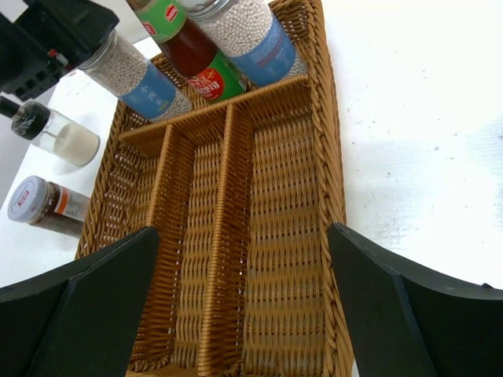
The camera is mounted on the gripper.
Measure the sideways offset of the white-lidded jar located at (41, 203) from the jaws.

25.6 centimeters left.

Measure the sideways offset of the wicker tray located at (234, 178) from the jaws.

1.2 centimeters left.

In this picture, how far from the camera is the white-lidded jar located at (41, 203)?

37.9 centimeters.

In the direction the fingers point, how far is the wicker tray ahead of the jaws?

12.1 centimeters.

